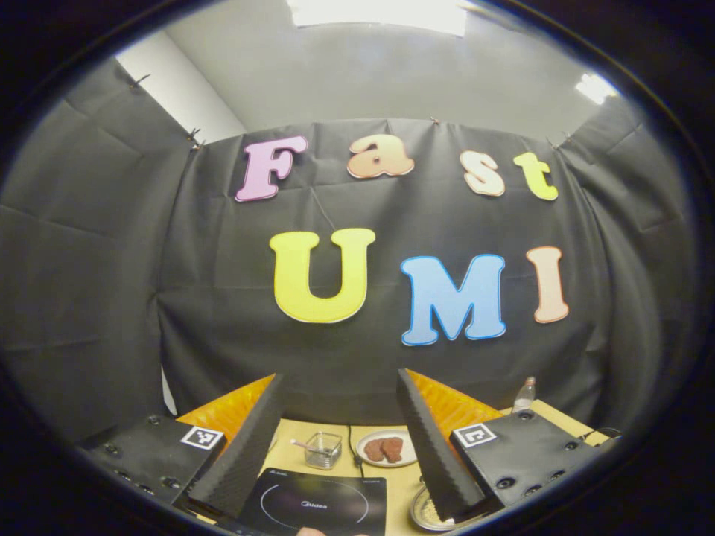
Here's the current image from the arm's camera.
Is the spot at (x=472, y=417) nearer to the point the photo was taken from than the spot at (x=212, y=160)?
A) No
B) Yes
B
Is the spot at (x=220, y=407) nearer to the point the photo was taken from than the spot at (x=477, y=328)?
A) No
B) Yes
B
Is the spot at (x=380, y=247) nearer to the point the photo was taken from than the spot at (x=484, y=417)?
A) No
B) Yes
A
